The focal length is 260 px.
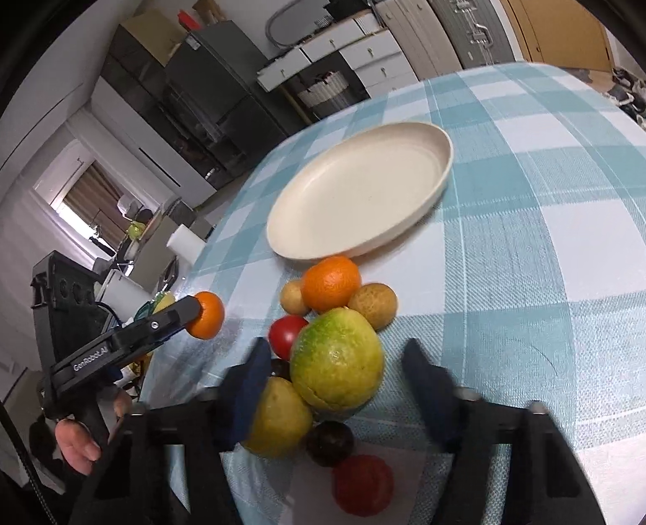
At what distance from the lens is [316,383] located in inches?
4.32

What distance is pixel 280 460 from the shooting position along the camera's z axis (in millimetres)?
132

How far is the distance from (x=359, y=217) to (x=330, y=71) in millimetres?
2130

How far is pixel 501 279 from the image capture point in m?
0.13

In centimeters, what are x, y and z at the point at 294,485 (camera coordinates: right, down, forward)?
(-2.0, 13.8, 11.5)

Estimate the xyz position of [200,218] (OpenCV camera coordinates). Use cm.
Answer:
(-93.5, -34.8, 179.2)

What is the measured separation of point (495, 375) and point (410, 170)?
0.20 m

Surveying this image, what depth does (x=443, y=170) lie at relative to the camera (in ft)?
0.66

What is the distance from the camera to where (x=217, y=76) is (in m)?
1.66

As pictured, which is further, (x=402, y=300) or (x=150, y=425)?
(x=402, y=300)

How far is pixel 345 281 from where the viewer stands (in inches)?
6.41

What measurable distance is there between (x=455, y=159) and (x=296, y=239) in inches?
7.06

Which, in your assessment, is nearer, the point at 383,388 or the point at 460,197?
the point at 383,388

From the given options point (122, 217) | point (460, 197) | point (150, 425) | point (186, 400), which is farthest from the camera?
point (122, 217)

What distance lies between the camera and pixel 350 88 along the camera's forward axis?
171.9cm

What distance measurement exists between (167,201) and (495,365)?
2.09 meters

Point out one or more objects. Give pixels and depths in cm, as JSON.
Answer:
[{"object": "yellow fruit", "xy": [278, 418], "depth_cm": 10.8}, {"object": "smaller orange", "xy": [332, 283], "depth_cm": 16.3}, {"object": "cream plate", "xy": [429, 200], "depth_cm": 16.5}, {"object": "big green-yellow fruit", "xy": [336, 365], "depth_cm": 11.0}]

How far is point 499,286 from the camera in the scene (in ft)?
0.41
